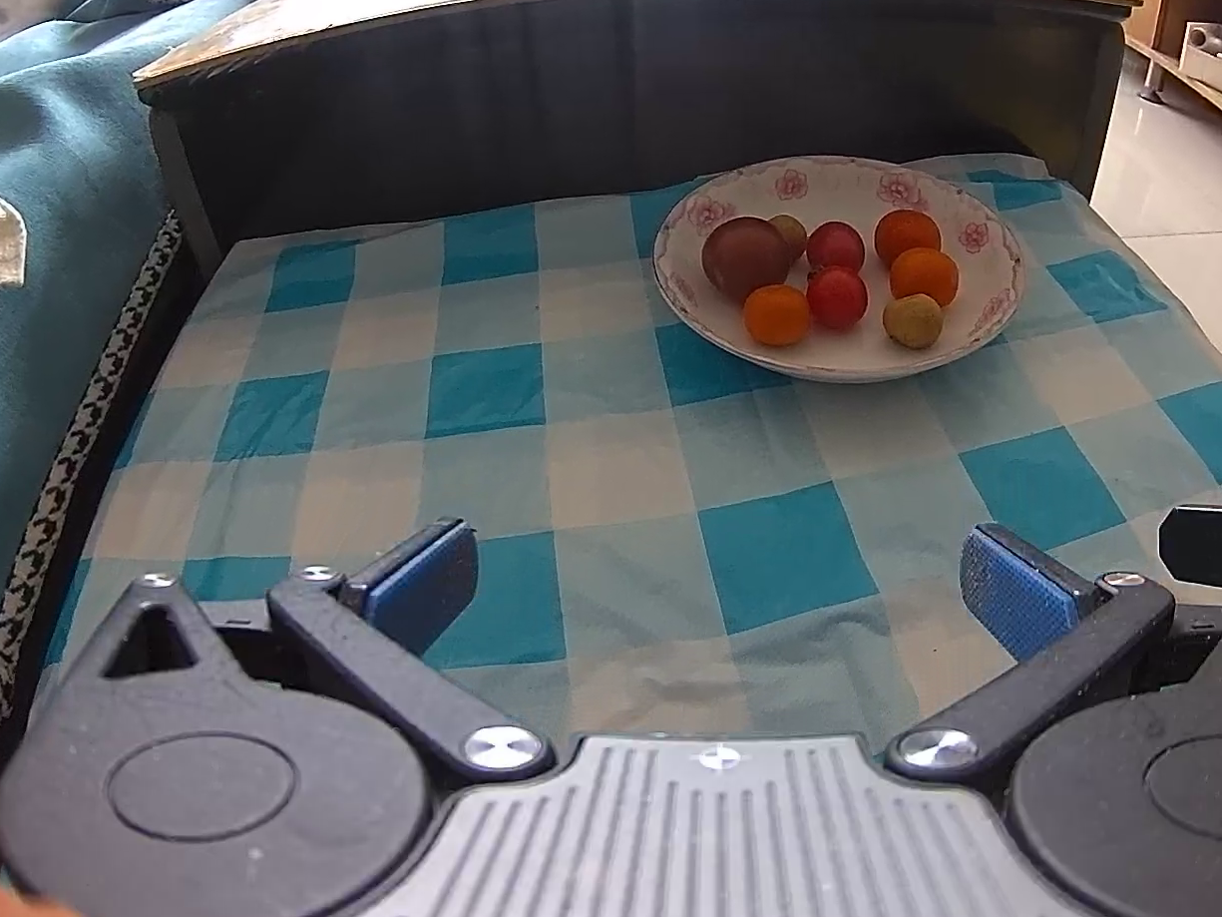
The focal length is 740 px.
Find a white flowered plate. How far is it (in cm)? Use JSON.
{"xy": [852, 191], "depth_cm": 40.7}
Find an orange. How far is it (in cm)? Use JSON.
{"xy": [930, 271], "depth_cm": 33.2}
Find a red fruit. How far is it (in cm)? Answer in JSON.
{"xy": [836, 294], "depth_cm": 32.9}
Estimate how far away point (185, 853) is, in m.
0.038
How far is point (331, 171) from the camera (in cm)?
39.0
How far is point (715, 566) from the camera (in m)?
0.258
